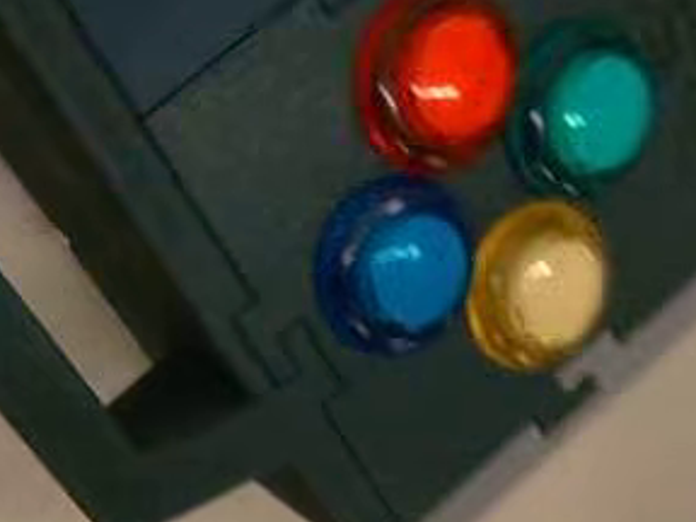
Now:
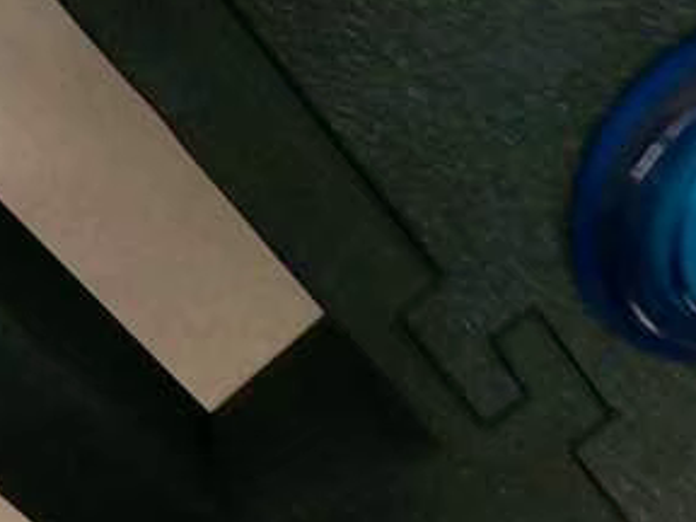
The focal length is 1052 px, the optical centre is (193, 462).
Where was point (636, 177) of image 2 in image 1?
[347, 253]
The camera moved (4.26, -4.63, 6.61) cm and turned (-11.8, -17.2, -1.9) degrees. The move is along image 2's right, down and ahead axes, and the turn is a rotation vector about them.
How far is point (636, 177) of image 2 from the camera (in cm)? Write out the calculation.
Match in image 1: (347, 253)
Lens distortion: small
Without the rotation = (347, 253) rotated by (11.8, 17.2, 1.9) degrees = (733, -10)
Shift in y = -10 - 177 = -187 px
Pixels from centre = -10 - 462 = -472 px
Depth = (focal length * move down - pixels from centre * move ahead) / shift = (1052 * (-4.63) - (-472) * 6.61) / (-187) = (-4870.76 - (-3119.92)) / (-187) = -1750.84 / (-187) = 9.4 cm
